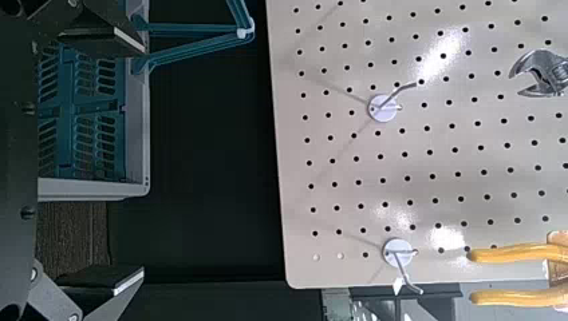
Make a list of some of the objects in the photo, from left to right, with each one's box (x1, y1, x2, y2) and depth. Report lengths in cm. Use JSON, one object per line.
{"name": "teal plastic basket", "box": [38, 43, 126, 182], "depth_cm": 28.3}
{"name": "white pegboard", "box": [268, 0, 568, 288], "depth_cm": 35.1}
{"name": "white pegboard hook", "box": [368, 83, 418, 123], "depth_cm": 35.1}
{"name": "white pegboard hook", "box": [383, 238, 423, 296], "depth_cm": 33.8}
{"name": "yellow handled pliers", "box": [468, 243, 568, 308], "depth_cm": 23.6}
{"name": "silver adjustable wrench", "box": [509, 49, 568, 98], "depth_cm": 25.1}

